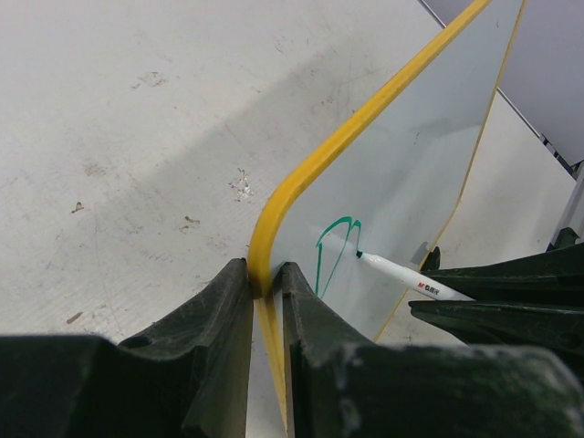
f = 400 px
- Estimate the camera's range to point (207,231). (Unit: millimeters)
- 370 millimeters
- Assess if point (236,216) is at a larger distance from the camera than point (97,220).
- Yes
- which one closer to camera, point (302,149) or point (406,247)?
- Point (406,247)
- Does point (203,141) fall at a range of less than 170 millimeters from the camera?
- No
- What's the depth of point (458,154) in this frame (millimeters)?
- 369 millimeters
